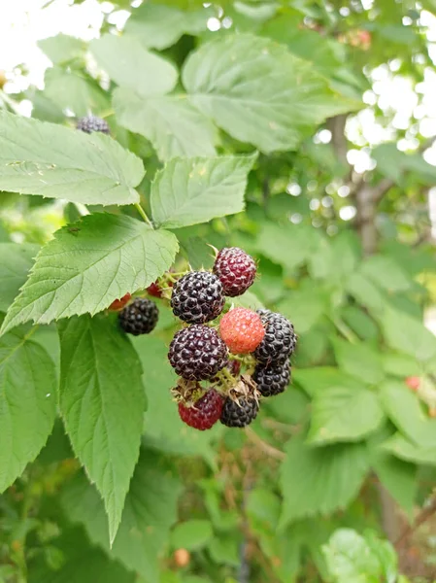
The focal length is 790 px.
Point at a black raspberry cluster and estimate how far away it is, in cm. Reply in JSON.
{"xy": [226, 346], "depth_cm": 18.4}
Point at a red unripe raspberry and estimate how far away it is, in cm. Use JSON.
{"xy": [235, 270], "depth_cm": 18.9}
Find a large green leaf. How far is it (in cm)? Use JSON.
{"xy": [102, 405], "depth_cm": 19.9}
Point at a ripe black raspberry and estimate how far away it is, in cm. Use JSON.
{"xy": [197, 353], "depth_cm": 17.8}
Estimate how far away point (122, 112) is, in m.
0.255
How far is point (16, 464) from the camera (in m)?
0.192
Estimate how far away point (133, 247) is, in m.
0.184
